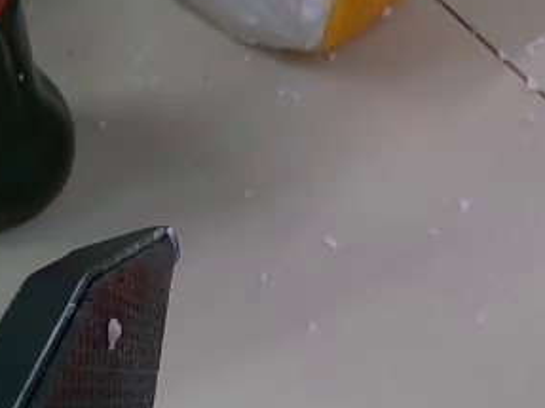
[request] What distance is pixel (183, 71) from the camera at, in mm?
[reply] 276 mm
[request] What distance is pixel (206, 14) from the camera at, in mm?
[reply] 269 mm
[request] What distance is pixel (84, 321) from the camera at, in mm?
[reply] 74 mm
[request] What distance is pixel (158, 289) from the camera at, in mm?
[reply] 96 mm
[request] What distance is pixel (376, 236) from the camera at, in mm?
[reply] 243 mm
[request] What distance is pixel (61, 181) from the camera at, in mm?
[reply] 237 mm
